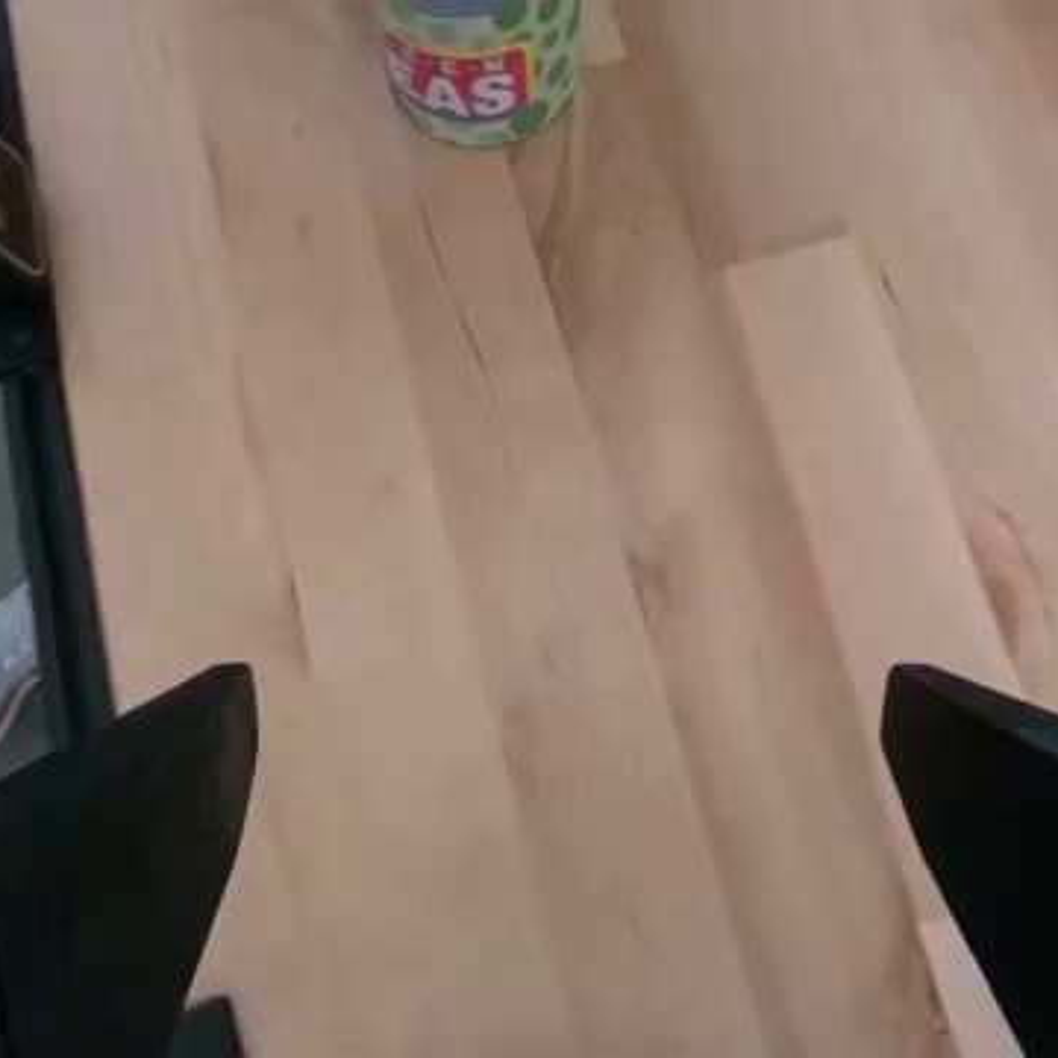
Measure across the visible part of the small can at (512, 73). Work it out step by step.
Physical span ~ 5.8 cm
Endpoints: (389, 73), (580, 73)
Span in the image = 580 - 389 = 191 px
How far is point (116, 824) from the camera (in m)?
0.073
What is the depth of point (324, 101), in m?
0.305
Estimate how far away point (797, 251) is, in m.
0.282
